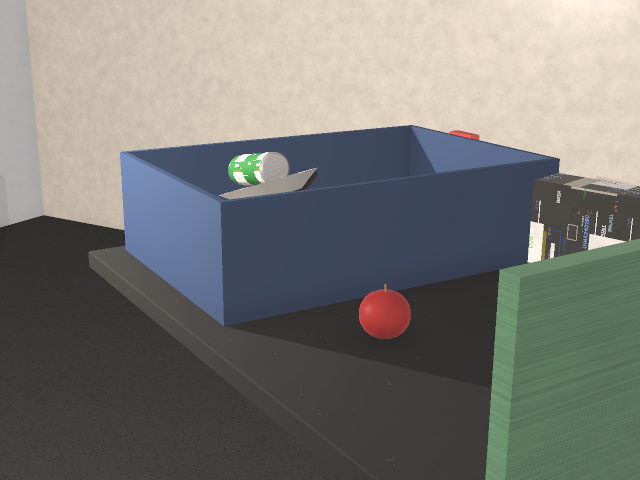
Quick one: the surface at (141, 360) or the plate at (273, 186), which is farther out from the camera?
The surface at (141, 360) is deeper.
Report the depth value at the can at (258, 168).
The can at (258, 168) sits about 1.38 metres away.
please estimate depth for the surface at (396, 144)
Maybe 1.72 metres.
Tell me how far into the scene the surface at (415, 295) sits, measured from the camera.
That's 1.28 metres.
